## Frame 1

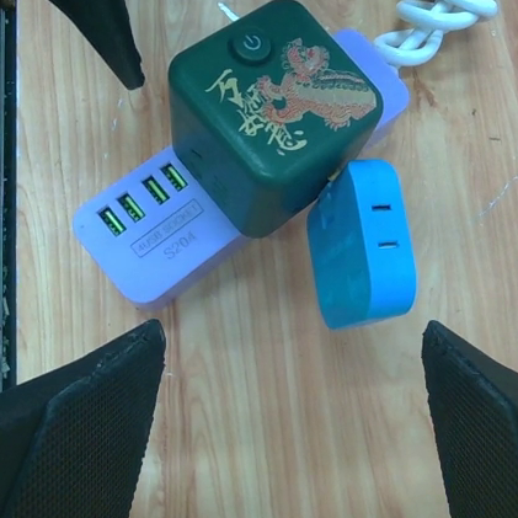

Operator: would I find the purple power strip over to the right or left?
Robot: left
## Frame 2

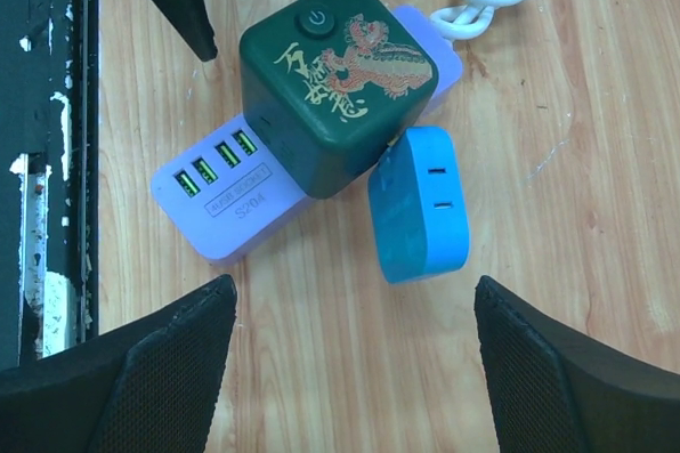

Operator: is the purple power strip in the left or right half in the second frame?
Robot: left
